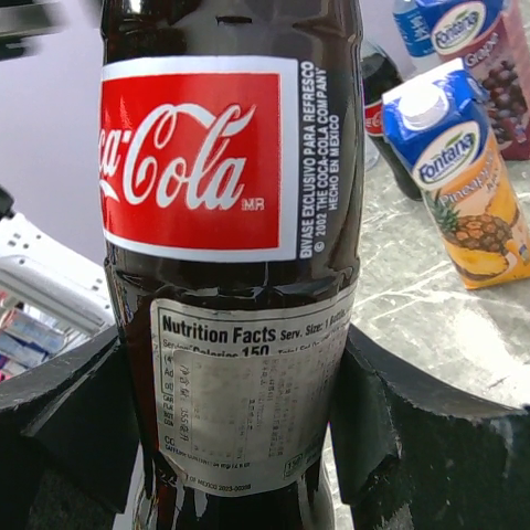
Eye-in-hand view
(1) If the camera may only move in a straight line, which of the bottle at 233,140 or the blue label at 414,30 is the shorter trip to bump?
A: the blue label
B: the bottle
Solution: B
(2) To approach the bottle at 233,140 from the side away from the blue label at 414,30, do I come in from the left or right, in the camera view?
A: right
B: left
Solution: B
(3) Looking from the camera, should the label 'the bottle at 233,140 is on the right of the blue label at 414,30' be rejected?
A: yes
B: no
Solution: A
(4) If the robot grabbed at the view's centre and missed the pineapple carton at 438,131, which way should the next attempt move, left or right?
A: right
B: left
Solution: A
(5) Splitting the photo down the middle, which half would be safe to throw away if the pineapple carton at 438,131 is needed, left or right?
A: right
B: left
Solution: B
